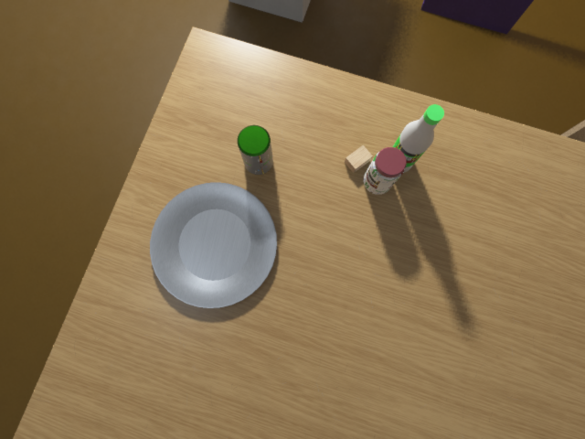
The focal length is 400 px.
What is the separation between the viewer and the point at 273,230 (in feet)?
2.781

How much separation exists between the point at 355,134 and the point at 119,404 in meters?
0.757

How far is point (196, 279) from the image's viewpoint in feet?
2.753

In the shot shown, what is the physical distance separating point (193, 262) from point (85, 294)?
23.5cm

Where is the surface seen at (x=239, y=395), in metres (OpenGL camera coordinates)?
(-0.105, -0.353, -0.797)

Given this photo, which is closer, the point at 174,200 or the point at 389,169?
the point at 389,169

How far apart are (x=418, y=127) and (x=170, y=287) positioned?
580 millimetres

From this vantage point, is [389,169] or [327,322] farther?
[327,322]

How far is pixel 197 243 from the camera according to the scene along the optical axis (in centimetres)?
85.7

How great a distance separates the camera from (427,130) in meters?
0.709

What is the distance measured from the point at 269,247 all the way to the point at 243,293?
0.356 feet

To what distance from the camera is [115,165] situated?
188.9cm

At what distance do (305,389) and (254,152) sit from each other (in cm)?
48.4

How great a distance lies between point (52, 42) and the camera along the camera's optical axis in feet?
6.646

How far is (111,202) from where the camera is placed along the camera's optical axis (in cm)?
185.1

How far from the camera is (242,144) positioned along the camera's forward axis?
778 mm

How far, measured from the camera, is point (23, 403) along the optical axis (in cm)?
166.9

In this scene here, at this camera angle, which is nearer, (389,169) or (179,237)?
(389,169)

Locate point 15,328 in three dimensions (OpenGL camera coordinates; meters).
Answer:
(-1.210, -0.476, -1.732)

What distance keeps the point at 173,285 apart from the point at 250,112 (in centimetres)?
42.8

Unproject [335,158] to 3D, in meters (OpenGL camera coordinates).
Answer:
(0.099, 0.138, -0.901)
